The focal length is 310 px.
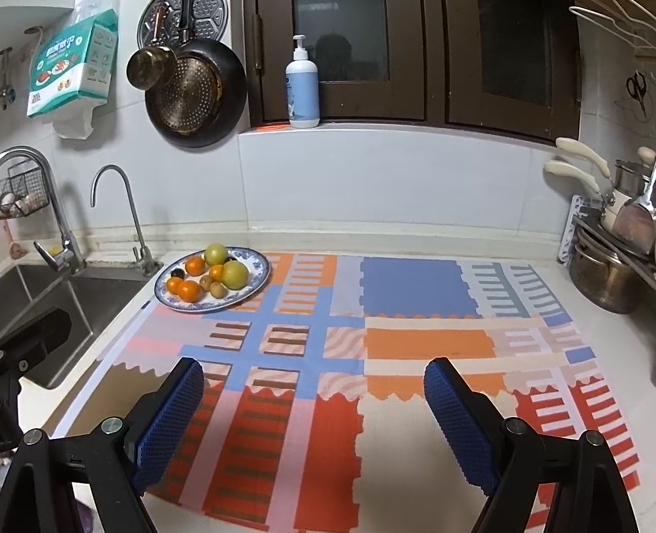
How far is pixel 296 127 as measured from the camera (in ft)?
1.824

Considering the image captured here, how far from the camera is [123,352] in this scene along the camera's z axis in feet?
1.248

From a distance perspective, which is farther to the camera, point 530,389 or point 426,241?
point 426,241

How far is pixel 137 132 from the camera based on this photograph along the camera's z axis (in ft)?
1.812

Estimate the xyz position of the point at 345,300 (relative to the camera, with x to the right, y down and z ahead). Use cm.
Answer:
(2.7, 5.4, 49.7)

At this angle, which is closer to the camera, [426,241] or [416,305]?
[416,305]

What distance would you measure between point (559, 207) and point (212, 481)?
78.1cm

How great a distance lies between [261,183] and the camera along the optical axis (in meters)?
0.602

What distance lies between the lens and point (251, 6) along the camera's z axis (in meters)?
0.468

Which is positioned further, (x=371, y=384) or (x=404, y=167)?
(x=404, y=167)

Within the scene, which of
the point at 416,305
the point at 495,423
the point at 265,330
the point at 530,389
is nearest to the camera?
the point at 495,423

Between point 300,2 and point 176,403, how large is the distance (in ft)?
2.295

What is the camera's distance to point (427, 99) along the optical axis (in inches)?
21.53

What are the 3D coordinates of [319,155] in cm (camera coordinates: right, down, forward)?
(-1.5, -20.9, 56.4)

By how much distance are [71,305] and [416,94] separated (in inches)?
33.36

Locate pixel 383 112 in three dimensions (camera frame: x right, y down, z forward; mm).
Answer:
(115, -311, 572)

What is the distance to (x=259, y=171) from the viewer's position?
1.932ft

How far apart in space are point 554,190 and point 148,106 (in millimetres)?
861

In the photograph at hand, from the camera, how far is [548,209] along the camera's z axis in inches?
22.03

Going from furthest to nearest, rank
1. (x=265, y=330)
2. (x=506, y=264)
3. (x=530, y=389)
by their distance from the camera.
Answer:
(x=506, y=264), (x=265, y=330), (x=530, y=389)

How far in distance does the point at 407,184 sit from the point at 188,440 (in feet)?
1.797

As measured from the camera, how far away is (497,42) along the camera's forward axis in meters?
0.460

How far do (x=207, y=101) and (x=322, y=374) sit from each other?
0.493 metres
